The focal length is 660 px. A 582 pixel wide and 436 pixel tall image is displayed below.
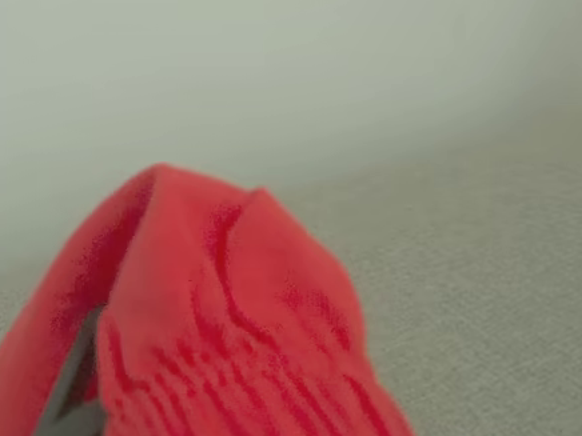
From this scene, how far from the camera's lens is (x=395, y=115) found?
0.82 m

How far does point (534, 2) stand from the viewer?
2.775ft

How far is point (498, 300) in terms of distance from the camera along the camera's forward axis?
1.292 ft

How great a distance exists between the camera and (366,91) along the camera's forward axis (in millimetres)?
779

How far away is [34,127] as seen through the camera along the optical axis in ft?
1.90

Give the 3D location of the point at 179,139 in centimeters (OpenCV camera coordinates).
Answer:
(-11.0, -8.0, 67.4)

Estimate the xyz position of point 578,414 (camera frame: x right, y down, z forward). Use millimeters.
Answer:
(125, 88, 325)

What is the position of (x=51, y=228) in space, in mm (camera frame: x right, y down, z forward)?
(-236, 3, 641)

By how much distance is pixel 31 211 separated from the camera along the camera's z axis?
617mm

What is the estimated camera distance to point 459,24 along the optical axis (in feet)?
2.63

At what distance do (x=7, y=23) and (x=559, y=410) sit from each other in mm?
466

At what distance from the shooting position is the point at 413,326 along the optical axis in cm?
36.8

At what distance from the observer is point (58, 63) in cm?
56.6

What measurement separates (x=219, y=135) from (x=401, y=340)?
0.40 metres

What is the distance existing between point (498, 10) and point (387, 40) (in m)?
0.14
